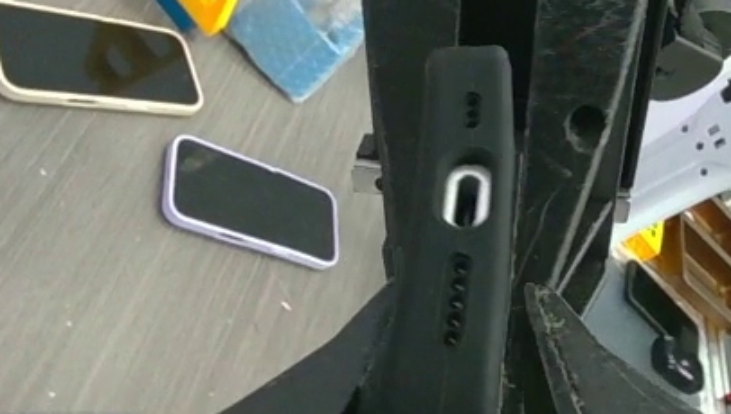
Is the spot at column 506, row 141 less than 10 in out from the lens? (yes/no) Yes
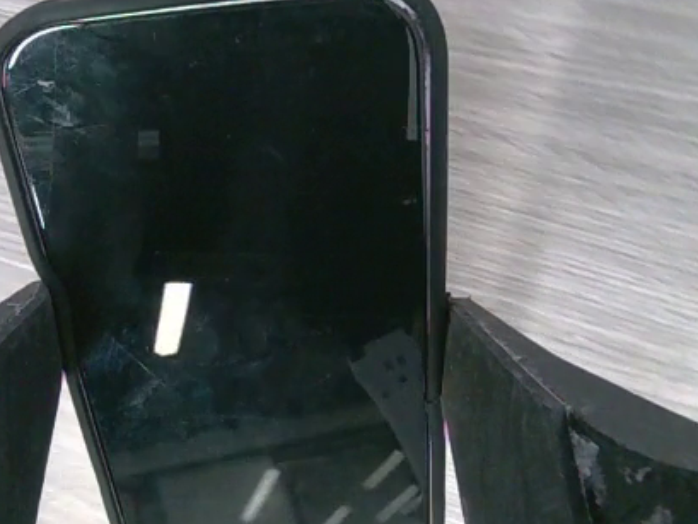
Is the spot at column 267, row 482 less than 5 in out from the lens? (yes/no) No
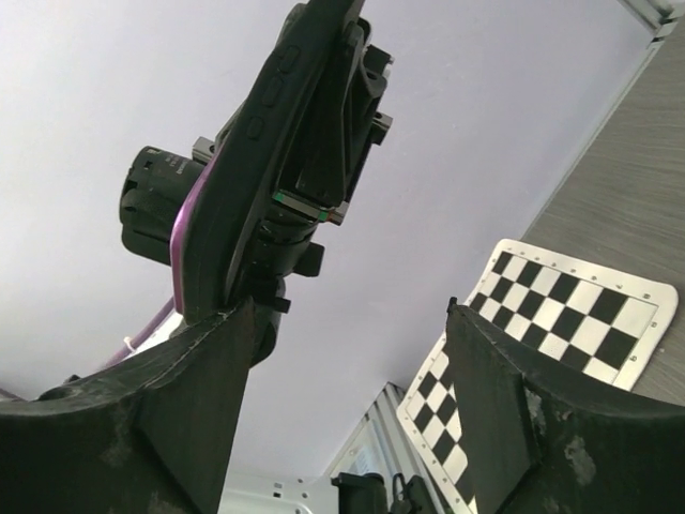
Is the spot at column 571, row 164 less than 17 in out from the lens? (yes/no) No
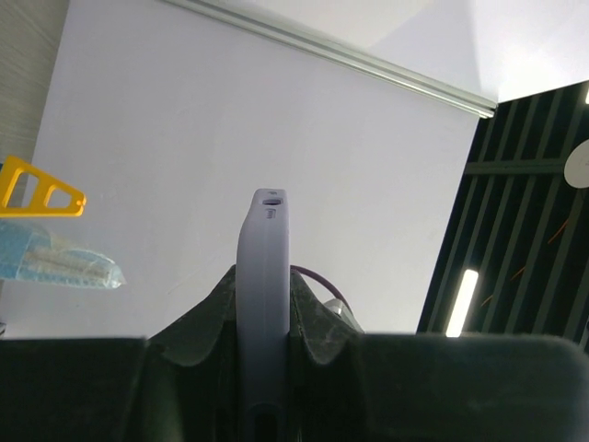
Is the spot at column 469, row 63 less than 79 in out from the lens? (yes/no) Yes
